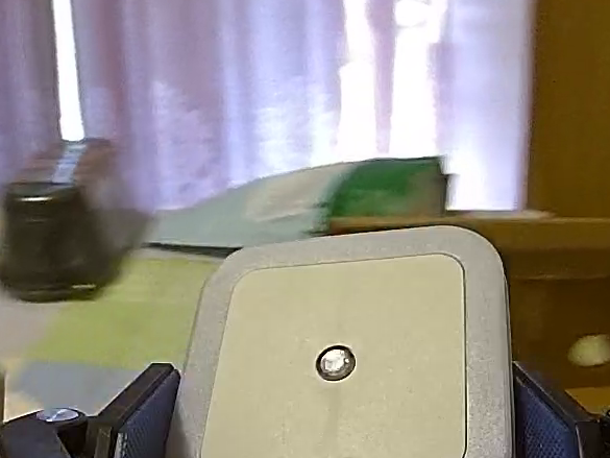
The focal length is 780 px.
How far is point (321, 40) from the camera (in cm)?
156.9
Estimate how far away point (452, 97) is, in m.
1.556
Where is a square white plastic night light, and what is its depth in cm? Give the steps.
Location: (346, 380)
Edges: (179, 390), (510, 382)
Apparent size = sqrt((510 - 179)^2 + (390 - 382)^2) = 331 px
True size ≈ 5.5 cm
Depth = focal length * true size / apparent size = 780 * 5.5 / 331 = 13.0 cm
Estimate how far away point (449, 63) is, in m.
1.534
